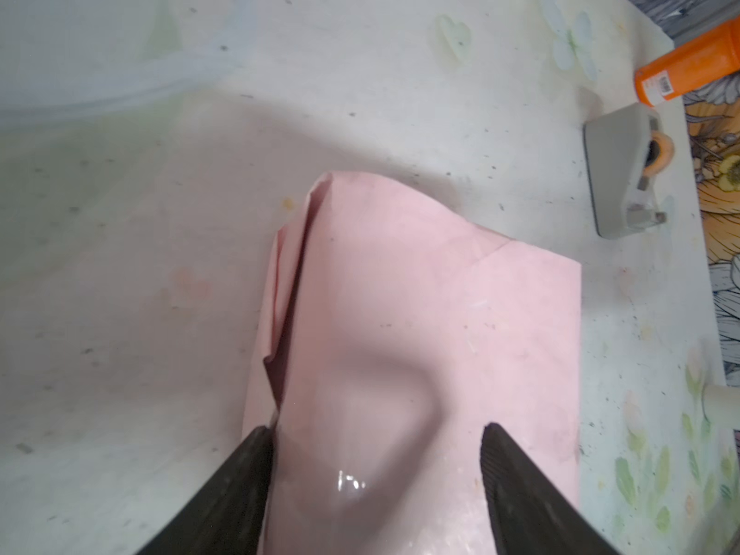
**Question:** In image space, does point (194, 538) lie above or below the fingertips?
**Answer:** Below

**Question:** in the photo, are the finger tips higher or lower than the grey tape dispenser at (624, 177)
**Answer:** Lower

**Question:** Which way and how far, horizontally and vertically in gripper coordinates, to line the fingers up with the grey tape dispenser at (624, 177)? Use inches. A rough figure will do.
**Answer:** Right: 10 in / up: 1 in

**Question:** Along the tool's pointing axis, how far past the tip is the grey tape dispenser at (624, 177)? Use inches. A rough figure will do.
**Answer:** 10 in

